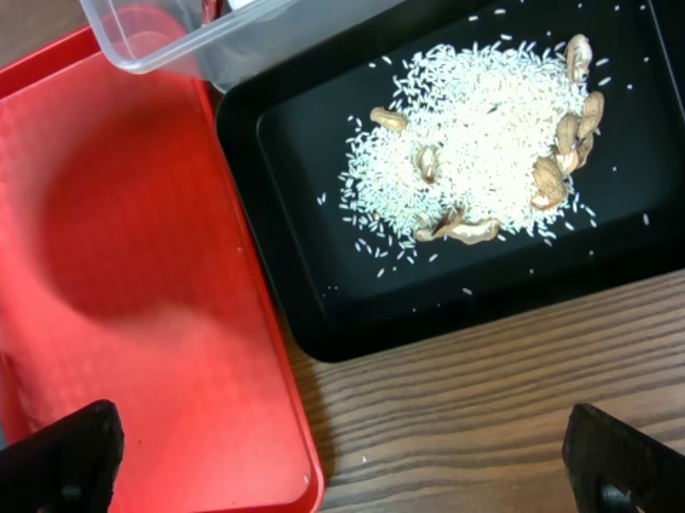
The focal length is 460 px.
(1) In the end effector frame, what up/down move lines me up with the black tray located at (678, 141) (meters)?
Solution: Approximately 0.02 m up.
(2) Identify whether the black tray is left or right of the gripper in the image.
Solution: I'd say right.
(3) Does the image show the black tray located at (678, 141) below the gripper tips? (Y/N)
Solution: N.
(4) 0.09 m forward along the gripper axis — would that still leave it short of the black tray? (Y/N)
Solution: Y
